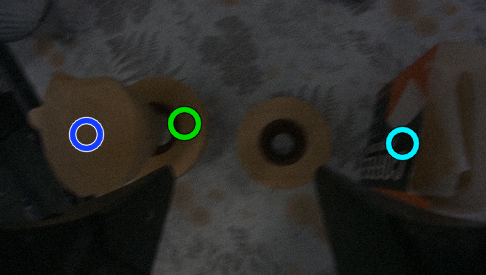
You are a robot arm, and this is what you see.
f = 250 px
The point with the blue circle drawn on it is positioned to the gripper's left.
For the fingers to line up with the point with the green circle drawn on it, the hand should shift 7 centimetres left.
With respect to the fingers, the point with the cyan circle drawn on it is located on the right.
